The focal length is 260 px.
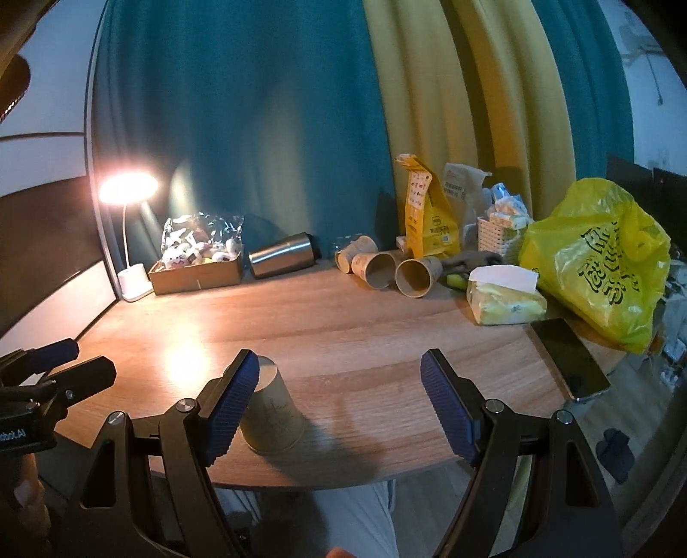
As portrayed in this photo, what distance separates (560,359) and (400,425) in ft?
0.803

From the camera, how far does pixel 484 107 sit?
0.556 m

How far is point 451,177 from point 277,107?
0.478 metres

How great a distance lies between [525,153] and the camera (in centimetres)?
50.6

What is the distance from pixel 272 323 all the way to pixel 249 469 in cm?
27.3

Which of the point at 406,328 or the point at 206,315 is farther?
the point at 206,315

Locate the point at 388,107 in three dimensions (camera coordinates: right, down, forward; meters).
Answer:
(0.130, -0.470, 0.597)

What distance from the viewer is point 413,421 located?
0.243 m

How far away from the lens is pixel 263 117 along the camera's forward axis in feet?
1.856

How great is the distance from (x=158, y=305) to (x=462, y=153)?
904 millimetres

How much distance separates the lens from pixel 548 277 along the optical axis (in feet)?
1.052

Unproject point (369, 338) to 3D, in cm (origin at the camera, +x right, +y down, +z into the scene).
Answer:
(4.4, 8.5, 38.8)

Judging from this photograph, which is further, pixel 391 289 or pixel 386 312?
pixel 391 289

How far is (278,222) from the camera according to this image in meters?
0.712

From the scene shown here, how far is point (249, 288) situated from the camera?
23.14 inches

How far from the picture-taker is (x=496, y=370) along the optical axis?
285mm

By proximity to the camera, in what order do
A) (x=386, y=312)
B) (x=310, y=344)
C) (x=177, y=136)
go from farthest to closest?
(x=177, y=136)
(x=386, y=312)
(x=310, y=344)
